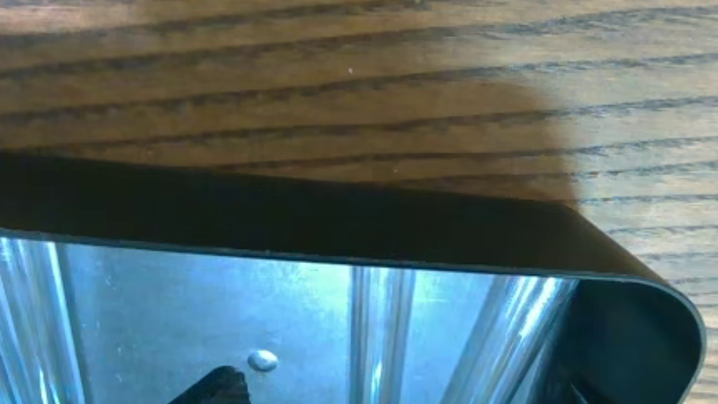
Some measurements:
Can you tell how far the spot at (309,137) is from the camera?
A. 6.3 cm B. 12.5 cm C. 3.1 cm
B.

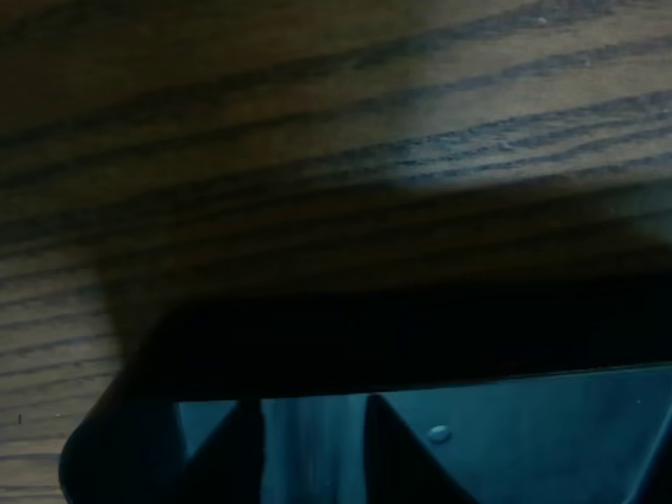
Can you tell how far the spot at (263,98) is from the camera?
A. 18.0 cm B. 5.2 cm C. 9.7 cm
C.

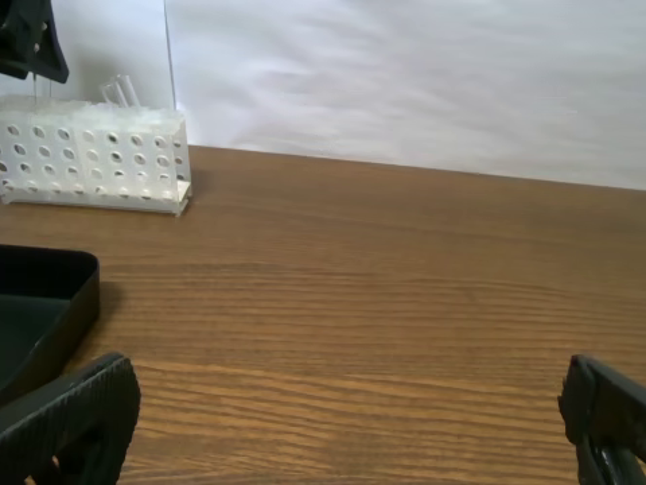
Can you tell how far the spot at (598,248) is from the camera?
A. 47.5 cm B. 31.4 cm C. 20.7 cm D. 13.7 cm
A.

